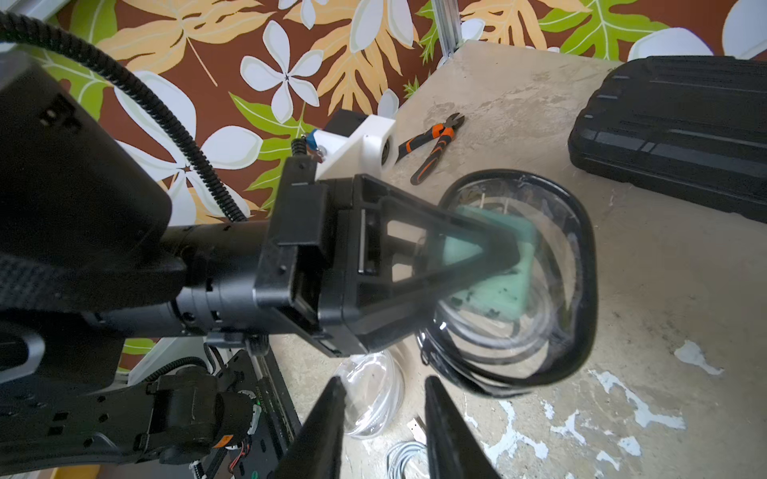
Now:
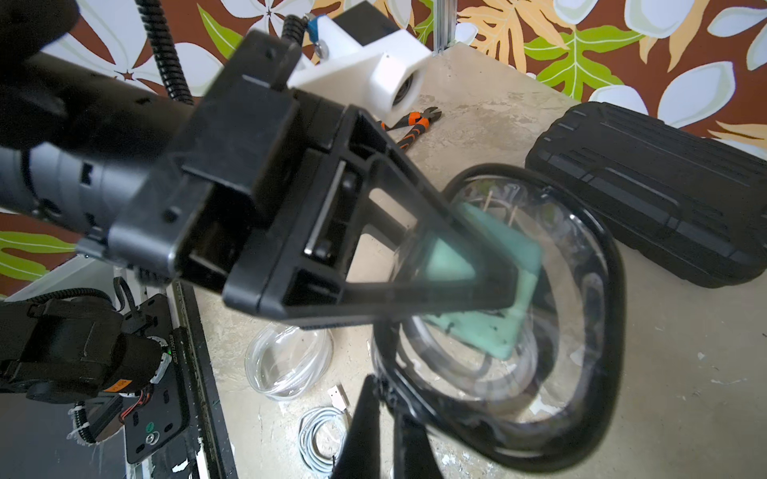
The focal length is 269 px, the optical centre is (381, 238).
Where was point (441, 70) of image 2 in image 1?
[455, 74]
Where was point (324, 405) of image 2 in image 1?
[406, 439]
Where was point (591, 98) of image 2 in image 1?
[631, 55]
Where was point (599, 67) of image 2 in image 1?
[634, 18]
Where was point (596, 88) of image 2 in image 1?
[635, 40]
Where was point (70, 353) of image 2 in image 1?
[184, 420]
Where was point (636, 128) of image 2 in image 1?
[700, 75]
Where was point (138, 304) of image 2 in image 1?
[226, 362]
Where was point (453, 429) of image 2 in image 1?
moved
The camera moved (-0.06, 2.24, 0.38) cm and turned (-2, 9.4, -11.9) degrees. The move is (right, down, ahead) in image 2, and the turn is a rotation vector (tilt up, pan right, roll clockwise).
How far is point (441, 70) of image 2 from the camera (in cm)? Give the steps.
Match in image 1: (455, 74)
Lens distortion: small, but non-square pixels can throw off triangulation
Estimated depth ≈ 58.5 cm
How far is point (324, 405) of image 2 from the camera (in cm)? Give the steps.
Match in image 1: (406, 439)
Lens distortion: small, but non-square pixels can throw off triangulation
Estimated depth ≈ 31.7 cm
